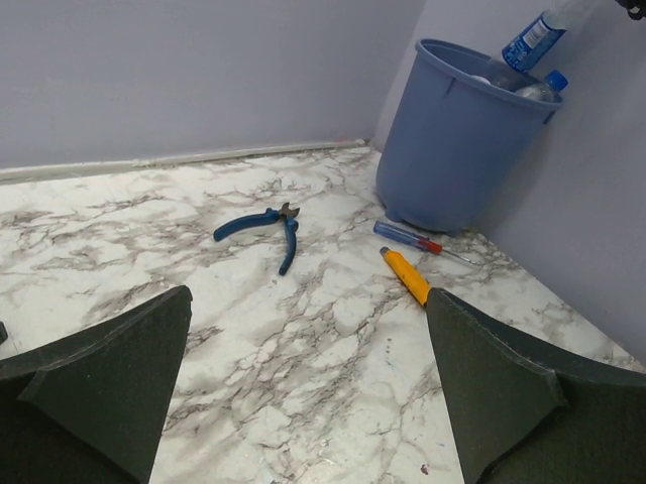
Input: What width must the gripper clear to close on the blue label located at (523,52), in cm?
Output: Around 4.9 centimetres across.
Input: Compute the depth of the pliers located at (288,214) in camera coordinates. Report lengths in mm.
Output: Close to 613 millimetres.
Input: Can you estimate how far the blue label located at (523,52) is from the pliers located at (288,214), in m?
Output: ~0.458 metres
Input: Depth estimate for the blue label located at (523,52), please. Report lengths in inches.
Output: Around 24.8 inches.
